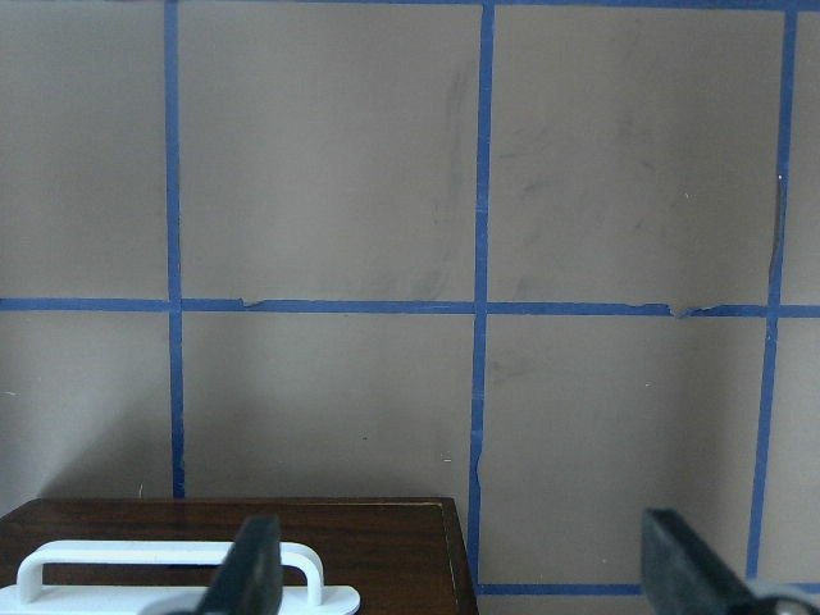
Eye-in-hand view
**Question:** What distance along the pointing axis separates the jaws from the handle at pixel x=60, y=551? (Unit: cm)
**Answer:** 15.6cm

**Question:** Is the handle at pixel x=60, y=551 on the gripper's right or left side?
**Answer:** left

